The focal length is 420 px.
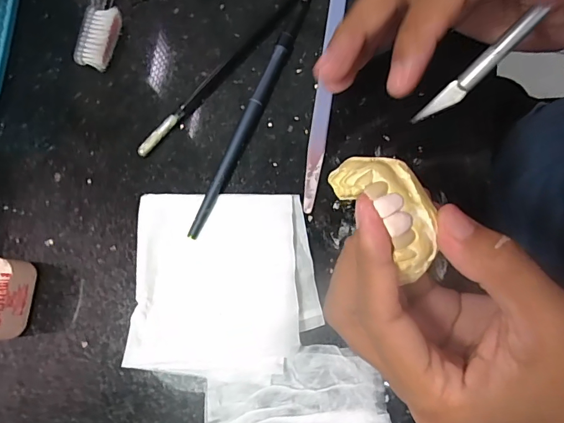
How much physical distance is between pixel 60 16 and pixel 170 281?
0.180 meters

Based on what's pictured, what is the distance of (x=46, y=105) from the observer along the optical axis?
0.251 m

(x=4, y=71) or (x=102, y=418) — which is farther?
(x=4, y=71)

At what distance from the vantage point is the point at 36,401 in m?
0.220

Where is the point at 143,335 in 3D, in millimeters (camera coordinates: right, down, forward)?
(-69, 61, 211)

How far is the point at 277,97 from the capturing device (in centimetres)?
24.7

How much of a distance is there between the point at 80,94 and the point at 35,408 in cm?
17.4

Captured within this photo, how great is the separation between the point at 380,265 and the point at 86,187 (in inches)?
6.86

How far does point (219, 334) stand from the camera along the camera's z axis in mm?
215

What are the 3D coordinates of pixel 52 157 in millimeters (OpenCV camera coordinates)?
(-133, -31, 245)

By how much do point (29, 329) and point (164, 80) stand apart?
0.513 ft

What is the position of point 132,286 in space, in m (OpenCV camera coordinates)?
(-0.081, 0.041, 0.230)

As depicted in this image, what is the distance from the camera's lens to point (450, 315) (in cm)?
19.6

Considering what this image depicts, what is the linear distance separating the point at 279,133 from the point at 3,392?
202 mm

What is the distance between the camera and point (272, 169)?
238 millimetres

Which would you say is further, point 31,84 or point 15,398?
point 31,84

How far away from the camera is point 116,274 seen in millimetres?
231

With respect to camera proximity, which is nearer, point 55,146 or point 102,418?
point 102,418

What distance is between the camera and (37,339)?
0.740 feet

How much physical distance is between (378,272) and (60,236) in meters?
0.180

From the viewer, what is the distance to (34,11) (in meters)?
0.263
